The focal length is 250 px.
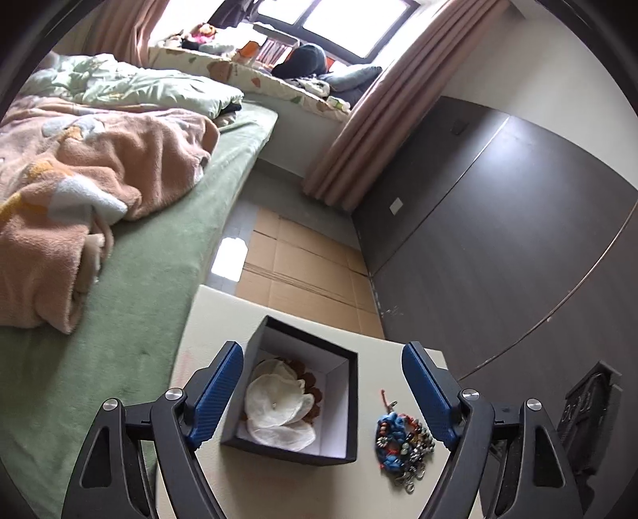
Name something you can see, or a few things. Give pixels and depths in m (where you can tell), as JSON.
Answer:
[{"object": "peach blanket", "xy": [80, 180]}, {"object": "green sheet", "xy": [132, 319], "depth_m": 0.187}, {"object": "pale table", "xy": [215, 319], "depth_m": 0.245}, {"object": "black open box", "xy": [297, 393], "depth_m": 0.204}, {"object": "dark wall panel", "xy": [499, 240], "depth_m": 0.695}]

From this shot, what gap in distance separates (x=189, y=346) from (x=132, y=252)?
5.44 inches

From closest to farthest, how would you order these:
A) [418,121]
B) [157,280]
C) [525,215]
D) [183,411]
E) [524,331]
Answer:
[183,411] < [157,280] < [524,331] < [525,215] < [418,121]

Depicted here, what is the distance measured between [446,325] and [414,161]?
101.0 centimetres

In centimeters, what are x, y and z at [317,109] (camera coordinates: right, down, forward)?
(-2.4, -105.4, 128.4)

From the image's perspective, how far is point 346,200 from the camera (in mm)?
1661

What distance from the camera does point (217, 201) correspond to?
0.395 metres

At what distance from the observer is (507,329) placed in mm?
582

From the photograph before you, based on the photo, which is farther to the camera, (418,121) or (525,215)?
(418,121)

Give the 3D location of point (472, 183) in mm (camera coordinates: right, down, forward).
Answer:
(658, -411, 865)

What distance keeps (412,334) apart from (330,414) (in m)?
0.811

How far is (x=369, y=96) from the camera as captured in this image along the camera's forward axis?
1.120 m

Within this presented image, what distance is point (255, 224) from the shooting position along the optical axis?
1156 mm

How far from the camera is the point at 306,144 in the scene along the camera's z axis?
1.451 m

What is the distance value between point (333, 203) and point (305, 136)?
50.0 cm

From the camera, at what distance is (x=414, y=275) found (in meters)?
1.050

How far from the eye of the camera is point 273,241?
113.5 centimetres

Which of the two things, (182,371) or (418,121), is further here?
(418,121)
